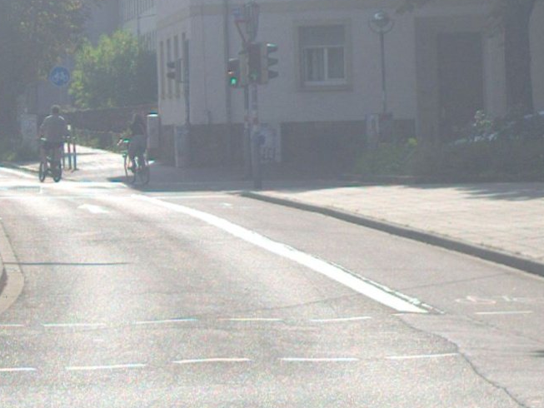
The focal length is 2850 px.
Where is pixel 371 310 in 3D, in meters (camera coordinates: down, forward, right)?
(0.83, 22.50, 0.78)

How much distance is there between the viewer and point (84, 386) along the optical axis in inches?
620

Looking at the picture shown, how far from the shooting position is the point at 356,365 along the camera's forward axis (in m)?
17.4

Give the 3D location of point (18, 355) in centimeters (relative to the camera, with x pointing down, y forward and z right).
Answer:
(95, 1787, -159)

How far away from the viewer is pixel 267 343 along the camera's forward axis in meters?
18.9

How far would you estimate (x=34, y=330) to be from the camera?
20289 millimetres

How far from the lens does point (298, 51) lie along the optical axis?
72.9 metres

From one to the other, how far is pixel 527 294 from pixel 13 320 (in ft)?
16.3

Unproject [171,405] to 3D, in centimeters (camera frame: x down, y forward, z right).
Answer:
(103, 1481, -52)

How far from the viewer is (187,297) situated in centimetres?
2358

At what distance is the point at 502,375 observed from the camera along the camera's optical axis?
54.0 feet

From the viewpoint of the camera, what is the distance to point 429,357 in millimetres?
17991

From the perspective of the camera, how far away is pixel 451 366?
17.3 m

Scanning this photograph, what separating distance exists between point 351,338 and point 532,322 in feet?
6.81
